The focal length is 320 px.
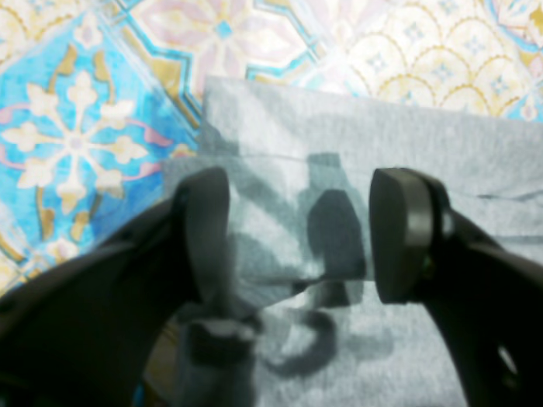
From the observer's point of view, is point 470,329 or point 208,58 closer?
point 470,329

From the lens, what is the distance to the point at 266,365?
0.150m

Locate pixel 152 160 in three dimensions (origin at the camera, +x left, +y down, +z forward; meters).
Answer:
(0.058, -0.021, 0.166)

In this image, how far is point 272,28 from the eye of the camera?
169 mm

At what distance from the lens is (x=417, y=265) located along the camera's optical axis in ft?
0.256

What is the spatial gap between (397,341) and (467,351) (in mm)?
102

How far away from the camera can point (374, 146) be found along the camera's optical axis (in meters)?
0.149

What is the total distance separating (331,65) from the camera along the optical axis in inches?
6.75

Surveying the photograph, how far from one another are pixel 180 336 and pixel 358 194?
0.339 ft

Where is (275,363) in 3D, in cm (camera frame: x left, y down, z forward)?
(-0.2, 7.6, 15.0)

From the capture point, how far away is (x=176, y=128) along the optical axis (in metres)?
0.167

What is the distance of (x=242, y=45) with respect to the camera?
168mm

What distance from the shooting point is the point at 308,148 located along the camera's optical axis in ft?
0.486

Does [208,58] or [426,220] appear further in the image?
[208,58]

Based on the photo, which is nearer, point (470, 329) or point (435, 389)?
point (470, 329)

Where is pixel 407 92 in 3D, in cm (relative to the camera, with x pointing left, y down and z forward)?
(-7.7, -6.3, 17.3)

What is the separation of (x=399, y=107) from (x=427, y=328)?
11.9cm

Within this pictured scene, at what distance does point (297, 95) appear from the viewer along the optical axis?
14.4cm

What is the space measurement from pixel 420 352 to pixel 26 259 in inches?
8.14

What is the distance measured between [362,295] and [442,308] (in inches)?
2.99

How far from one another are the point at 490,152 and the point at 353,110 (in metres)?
0.083
